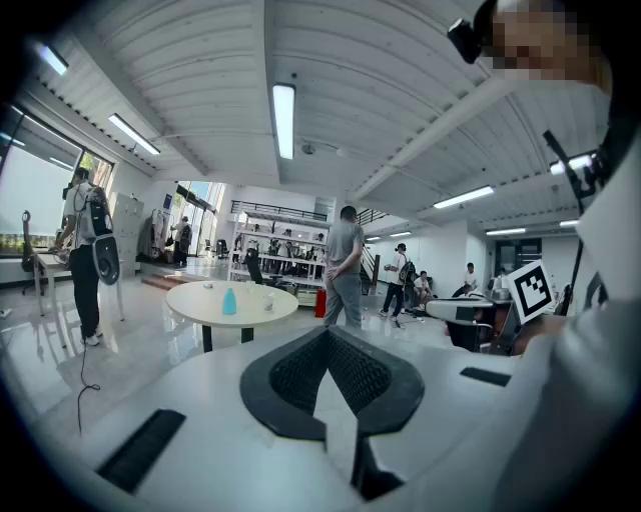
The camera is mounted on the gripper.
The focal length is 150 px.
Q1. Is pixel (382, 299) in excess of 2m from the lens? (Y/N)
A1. Y

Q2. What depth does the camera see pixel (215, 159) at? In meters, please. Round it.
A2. ~2.5m

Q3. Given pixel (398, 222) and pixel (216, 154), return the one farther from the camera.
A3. pixel (398, 222)

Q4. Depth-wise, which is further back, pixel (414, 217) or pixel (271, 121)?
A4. pixel (414, 217)

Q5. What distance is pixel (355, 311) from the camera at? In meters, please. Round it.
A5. ~1.5m

